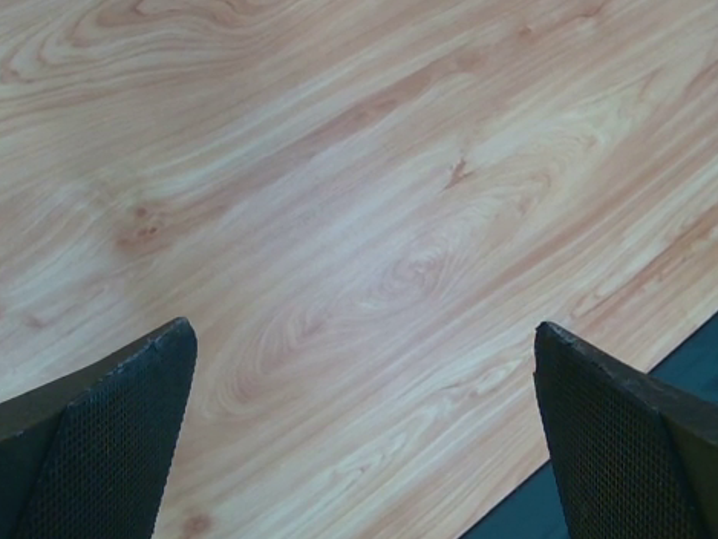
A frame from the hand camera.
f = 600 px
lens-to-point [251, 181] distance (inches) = 13.5
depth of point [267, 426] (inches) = 13.7
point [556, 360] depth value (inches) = 5.2
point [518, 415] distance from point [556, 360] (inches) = 11.4
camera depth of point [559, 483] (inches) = 5.1
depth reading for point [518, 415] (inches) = 15.9
